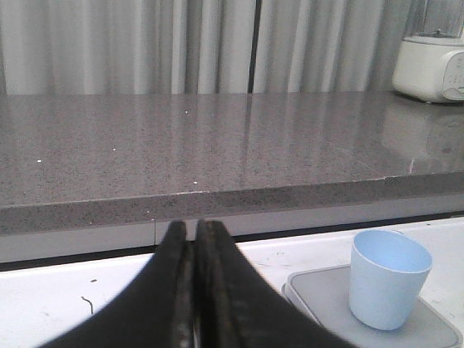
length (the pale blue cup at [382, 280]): 4 inches.
